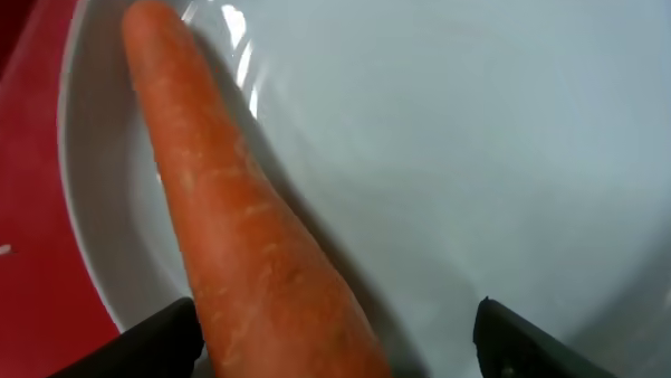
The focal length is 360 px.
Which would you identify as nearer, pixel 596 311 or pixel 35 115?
pixel 596 311

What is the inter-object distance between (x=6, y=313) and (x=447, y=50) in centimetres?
16.7

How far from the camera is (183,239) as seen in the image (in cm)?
8.3

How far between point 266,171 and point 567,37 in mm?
94

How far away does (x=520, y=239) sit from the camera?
100 millimetres

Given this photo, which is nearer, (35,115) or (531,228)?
(531,228)

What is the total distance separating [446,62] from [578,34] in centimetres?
3.6

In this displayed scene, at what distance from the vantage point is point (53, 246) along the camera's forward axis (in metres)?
0.122

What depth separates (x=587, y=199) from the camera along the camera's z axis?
97 millimetres

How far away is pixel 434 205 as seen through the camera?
10.5 cm

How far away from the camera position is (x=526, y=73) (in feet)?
0.330

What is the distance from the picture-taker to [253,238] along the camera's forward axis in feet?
0.262

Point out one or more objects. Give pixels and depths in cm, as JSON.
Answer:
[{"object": "pale blue plate", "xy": [487, 151], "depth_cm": 10.2}]

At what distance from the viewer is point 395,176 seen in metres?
0.106

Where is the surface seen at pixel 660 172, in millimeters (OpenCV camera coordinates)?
(87, -4, 95)

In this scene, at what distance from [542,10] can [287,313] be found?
10.5 centimetres

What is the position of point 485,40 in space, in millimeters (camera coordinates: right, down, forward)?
(43, -43, 103)
